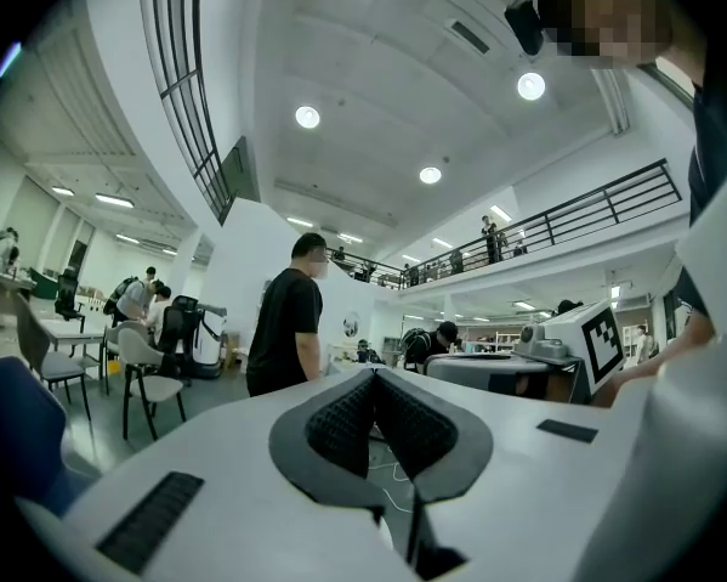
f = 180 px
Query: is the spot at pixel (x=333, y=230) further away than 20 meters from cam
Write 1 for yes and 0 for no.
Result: 0
